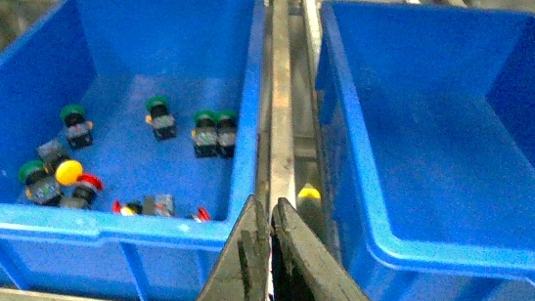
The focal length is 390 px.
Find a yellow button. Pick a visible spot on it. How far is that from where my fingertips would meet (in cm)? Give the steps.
Where the fingertips would meet: at (263, 204), depth ≈ 10.2 cm
Yellow button: at (67, 171), depth ≈ 54.5 cm
Forward = object depth - fingertip depth = 54.5 - 10.2 = 44.3 cm
Right of the fingertips ≈ -23.4 cm
Down from the fingertips ≈ 4.7 cm
Total distance = sqrt(forward^2 + right^2 + down^2) = sqrt(44.3^2 + (-23.4)^2 + 4.7^2) = 50.3 cm
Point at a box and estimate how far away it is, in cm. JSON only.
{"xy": [362, 175], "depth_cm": 35.3}
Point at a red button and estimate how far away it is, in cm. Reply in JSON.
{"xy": [89, 185], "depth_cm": 53.4}
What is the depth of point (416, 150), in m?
0.638
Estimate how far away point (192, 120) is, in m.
0.684
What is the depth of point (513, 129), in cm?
66.0
